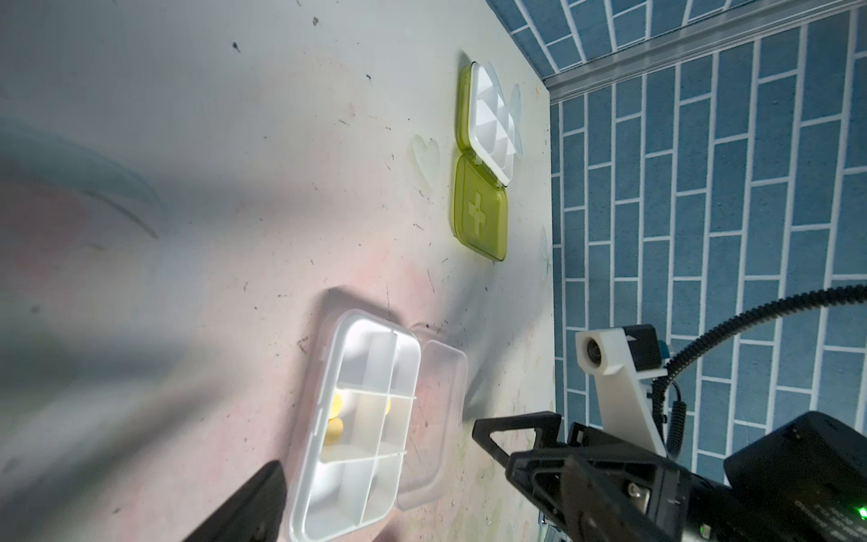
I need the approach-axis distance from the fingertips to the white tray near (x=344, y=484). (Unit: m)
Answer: approximately 0.035m
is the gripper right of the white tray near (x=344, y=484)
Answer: yes
